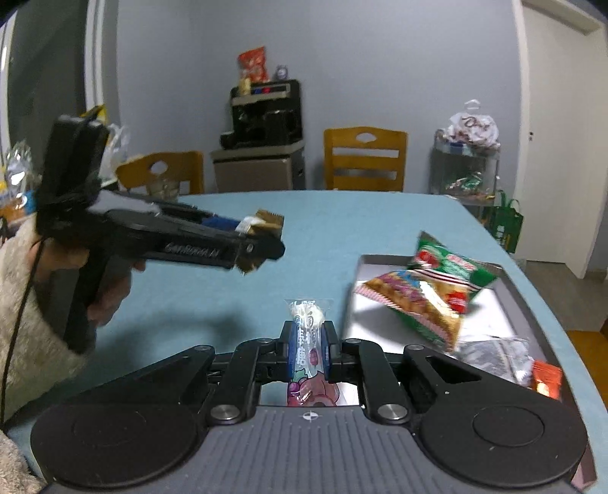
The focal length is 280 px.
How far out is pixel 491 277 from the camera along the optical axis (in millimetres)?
267

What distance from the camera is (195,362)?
77 millimetres

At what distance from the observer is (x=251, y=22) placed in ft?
3.913

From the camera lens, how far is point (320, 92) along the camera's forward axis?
1.354 m

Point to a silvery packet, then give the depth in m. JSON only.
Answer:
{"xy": [490, 357], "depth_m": 0.195}

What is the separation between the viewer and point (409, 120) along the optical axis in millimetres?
1337

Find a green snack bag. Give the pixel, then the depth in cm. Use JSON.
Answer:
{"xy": [452, 266], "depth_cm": 24.7}

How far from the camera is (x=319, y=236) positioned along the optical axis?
1.618ft

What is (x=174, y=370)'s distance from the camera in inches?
2.85

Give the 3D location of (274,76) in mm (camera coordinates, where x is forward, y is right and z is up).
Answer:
(1347, -206, 1042)

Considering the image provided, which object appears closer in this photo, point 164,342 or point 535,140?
point 164,342

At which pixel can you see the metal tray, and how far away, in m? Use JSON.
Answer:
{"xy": [505, 300], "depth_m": 0.279}

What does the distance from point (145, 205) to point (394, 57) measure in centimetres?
154.6

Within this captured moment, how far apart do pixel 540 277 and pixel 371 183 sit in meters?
1.429

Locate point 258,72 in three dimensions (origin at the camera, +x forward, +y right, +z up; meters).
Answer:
(1.318, -0.293, 1.058)

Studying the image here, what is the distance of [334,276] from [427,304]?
6.25 inches

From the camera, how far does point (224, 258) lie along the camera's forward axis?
0.173m

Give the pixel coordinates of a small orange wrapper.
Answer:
(547,378)

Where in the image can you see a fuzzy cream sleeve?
(45, 351)

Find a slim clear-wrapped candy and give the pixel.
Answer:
(307,334)

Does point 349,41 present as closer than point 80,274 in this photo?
No

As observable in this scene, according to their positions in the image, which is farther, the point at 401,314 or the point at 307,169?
the point at 307,169

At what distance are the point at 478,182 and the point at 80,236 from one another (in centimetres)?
156.5
